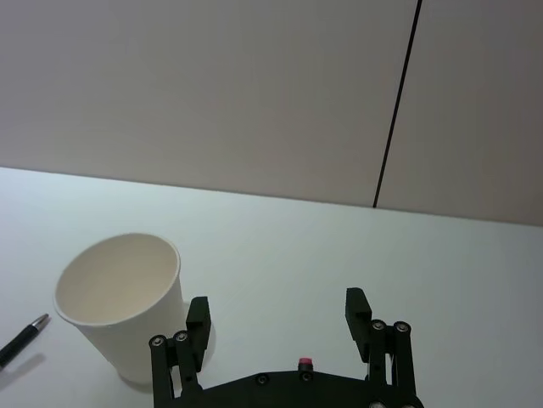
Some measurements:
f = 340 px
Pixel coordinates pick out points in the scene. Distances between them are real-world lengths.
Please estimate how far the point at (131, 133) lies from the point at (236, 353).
348 mm
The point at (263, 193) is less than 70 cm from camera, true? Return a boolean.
true
